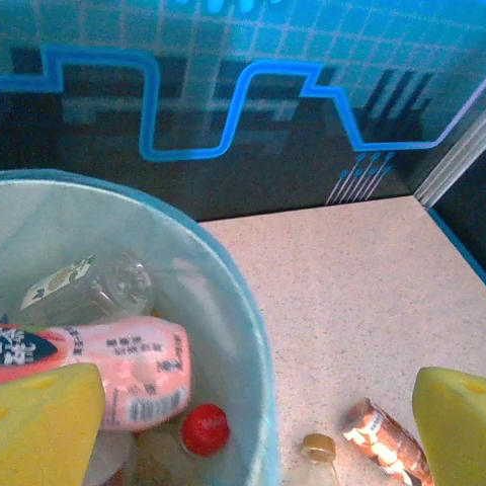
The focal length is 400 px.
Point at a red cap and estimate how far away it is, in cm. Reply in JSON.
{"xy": [204, 428], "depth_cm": 25.4}
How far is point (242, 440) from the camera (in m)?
0.23
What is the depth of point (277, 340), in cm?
58.3
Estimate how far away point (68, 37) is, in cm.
37.6
